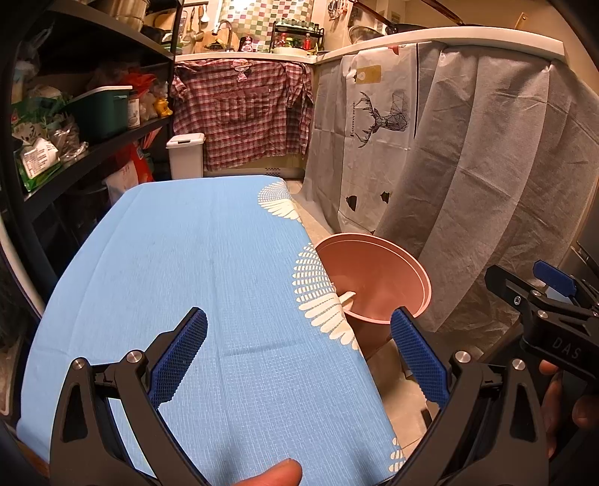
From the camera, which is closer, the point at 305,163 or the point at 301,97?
the point at 301,97

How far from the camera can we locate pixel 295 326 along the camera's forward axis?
262 mm

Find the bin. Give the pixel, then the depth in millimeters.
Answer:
(378,280), 537 millimeters

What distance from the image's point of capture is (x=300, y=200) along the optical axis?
126.9cm

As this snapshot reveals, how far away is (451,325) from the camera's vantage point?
1.247 feet

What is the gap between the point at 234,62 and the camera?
0.931m

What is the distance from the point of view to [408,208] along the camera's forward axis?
50.0 cm

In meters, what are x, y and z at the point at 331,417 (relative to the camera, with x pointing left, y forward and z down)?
(-0.030, 0.172, 0.167)

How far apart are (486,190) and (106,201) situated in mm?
998

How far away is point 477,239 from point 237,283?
433 mm

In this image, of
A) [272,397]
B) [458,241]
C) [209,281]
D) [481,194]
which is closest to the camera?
[272,397]

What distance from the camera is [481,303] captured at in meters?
0.325

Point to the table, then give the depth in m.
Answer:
(195, 261), 0.330 m

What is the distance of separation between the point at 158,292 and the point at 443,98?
64.5cm

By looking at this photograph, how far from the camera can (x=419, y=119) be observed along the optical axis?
1.523 feet

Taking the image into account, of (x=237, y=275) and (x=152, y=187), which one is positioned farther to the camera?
(x=152, y=187)

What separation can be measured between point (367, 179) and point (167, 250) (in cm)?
60.0

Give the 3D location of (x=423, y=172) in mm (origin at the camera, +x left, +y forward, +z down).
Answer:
(-280, 449, -159)

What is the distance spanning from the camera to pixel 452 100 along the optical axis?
1.126ft
